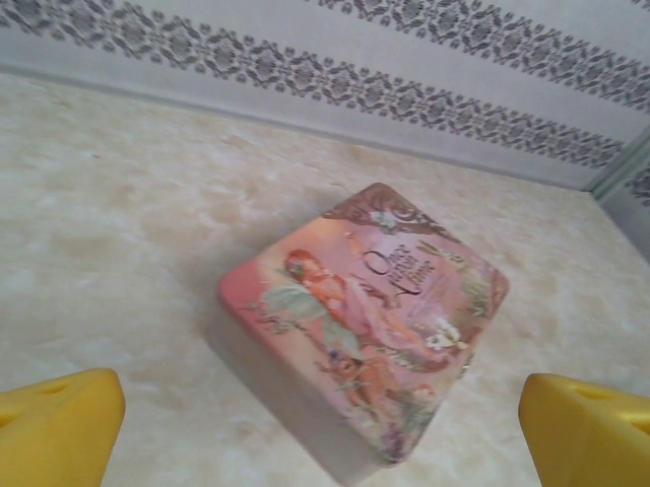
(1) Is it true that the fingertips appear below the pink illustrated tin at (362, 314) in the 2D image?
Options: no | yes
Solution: yes
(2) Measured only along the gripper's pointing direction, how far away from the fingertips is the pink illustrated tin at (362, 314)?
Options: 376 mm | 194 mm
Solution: 194 mm
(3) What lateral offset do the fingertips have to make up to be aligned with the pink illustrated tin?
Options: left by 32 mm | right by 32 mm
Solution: right by 32 mm
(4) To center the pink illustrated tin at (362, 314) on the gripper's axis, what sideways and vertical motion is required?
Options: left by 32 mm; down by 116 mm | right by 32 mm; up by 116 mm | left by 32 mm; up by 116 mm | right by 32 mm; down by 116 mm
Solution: right by 32 mm; down by 116 mm
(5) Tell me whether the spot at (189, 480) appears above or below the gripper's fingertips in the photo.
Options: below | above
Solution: below
